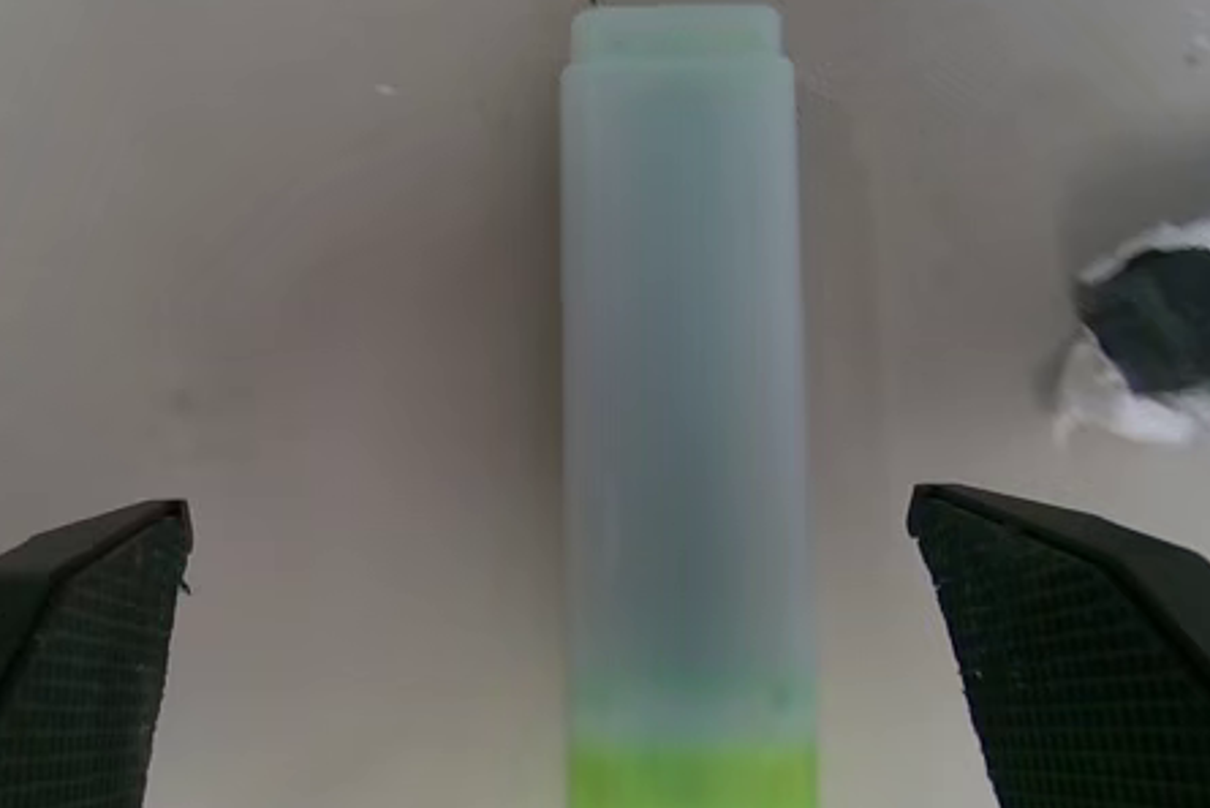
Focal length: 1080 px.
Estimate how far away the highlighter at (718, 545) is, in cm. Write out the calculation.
Real span ≈ 2.4 cm
Opposite edges: (567, 547), (807, 544)
Span in pixels = √((807 − 567)² + (547 − 544)²) = 240 px
Distance from the camera = focal length × real span / span in pixels = 1080 × 2.4 / 240 = 10.8 cm
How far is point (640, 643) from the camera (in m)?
0.106
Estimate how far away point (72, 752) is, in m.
0.071
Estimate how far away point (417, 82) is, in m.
0.119
